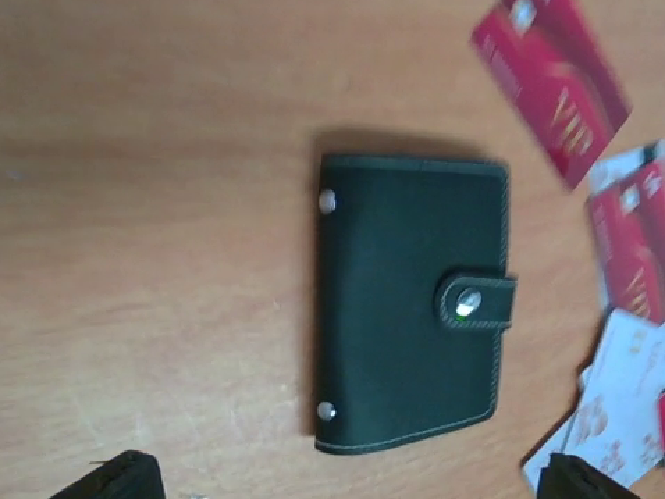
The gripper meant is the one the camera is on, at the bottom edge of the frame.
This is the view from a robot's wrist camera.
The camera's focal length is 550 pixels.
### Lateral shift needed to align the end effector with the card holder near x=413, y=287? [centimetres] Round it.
2 cm right

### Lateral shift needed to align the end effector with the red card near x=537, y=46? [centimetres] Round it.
7 cm right

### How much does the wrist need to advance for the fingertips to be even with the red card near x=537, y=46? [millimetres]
172 mm

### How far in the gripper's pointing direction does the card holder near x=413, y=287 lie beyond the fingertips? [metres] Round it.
0.10 m

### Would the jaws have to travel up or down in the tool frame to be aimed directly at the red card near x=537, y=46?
up

